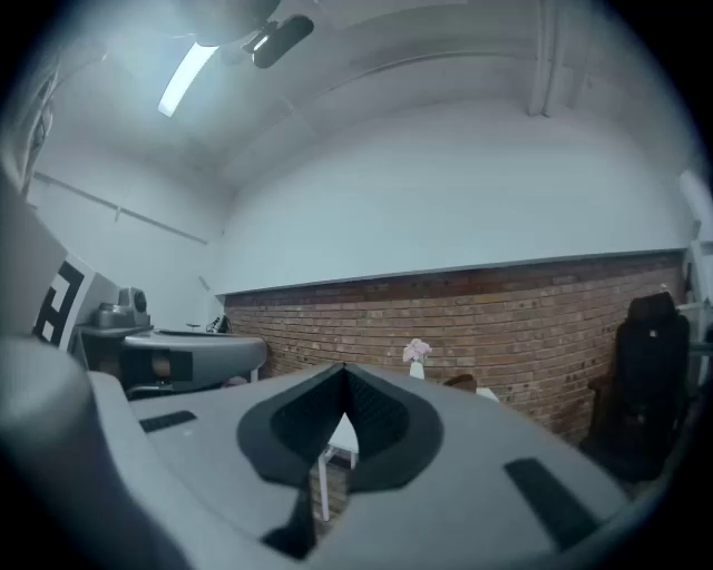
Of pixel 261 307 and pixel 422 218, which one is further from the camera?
pixel 261 307

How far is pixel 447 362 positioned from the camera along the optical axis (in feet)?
2.683

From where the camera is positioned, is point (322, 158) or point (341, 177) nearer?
point (341, 177)

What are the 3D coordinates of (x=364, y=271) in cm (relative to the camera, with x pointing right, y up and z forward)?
(8.7, 8.1, 100.0)

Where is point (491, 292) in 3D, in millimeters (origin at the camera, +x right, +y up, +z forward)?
(801, -43, 788)

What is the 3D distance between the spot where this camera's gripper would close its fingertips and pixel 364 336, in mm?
1000

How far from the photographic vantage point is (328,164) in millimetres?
1371

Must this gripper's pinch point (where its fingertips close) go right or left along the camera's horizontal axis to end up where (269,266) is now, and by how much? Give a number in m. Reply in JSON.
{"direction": "left", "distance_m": 0.709}

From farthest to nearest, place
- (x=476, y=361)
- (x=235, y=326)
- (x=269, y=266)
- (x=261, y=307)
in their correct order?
(x=235, y=326)
(x=261, y=307)
(x=269, y=266)
(x=476, y=361)

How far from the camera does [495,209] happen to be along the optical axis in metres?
0.730

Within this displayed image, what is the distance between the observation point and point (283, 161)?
176.6 cm

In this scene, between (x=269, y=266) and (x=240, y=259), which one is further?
(x=240, y=259)

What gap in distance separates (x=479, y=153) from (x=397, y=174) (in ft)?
2.030

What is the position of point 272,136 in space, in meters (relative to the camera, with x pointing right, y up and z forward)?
(-0.912, 1.744, 1.489)

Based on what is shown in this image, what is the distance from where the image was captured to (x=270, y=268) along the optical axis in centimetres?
138.6

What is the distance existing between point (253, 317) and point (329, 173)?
62.36 inches

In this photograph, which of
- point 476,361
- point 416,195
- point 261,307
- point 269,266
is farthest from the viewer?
point 261,307

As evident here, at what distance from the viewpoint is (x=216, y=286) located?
6.054 ft

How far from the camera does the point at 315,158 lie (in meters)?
1.480

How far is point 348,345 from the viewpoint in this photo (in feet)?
3.593

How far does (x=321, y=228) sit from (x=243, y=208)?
1.548 meters

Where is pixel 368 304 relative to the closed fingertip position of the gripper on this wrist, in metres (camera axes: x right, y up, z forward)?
(0.125, -0.079, 0.992)

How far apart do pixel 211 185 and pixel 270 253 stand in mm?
1869

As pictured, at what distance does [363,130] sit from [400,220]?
3.818ft

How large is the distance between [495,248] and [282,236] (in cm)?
153.7

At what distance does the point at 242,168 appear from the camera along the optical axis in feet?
6.107

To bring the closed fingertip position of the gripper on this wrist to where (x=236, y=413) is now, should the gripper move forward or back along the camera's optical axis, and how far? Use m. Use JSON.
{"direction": "back", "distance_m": 0.059}
